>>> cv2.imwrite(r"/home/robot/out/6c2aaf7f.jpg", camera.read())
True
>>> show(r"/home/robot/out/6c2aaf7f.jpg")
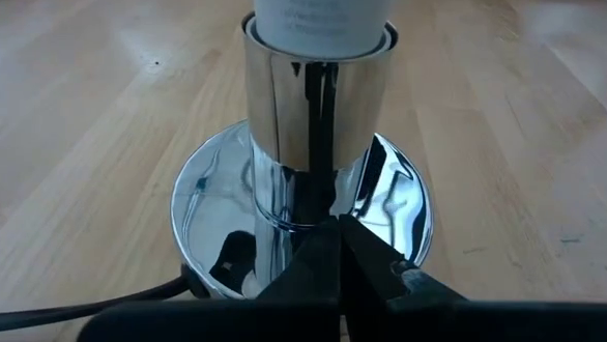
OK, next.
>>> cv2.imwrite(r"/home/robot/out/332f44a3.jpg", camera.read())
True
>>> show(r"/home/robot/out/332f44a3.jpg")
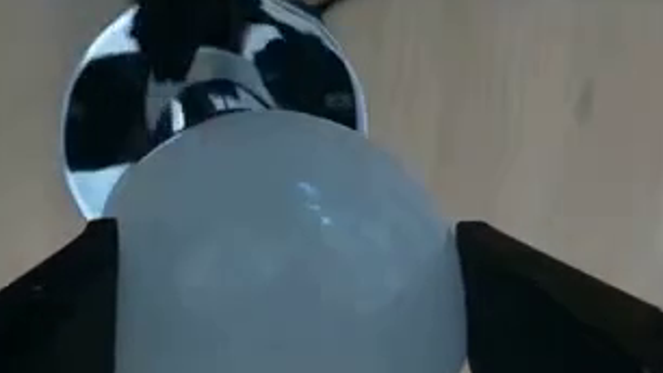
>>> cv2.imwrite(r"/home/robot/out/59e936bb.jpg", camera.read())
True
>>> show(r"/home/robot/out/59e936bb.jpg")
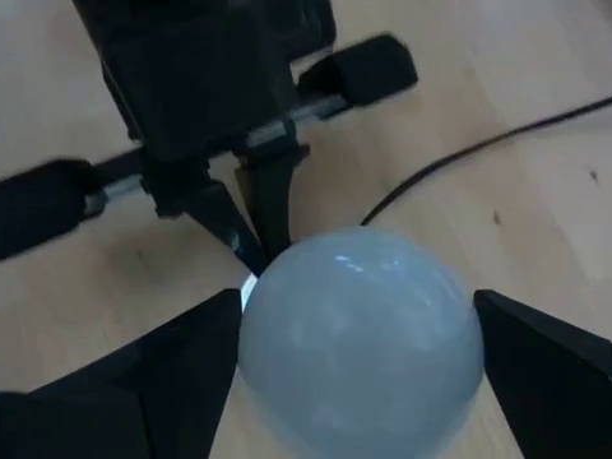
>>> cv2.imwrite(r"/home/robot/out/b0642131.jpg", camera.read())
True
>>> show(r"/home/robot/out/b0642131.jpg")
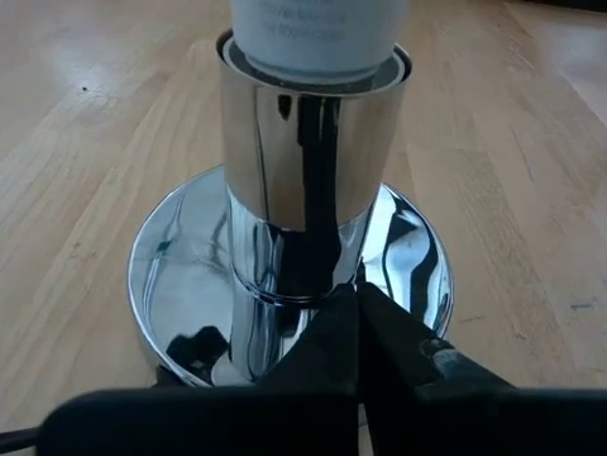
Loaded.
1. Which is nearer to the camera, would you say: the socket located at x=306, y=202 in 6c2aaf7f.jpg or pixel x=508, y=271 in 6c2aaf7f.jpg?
socket located at x=306, y=202 in 6c2aaf7f.jpg
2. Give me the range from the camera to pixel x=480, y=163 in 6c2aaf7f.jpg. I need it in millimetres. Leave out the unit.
168
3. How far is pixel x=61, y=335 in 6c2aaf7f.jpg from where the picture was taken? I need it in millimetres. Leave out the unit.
102
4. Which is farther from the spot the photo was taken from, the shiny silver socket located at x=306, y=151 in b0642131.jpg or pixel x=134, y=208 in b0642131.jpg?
pixel x=134, y=208 in b0642131.jpg
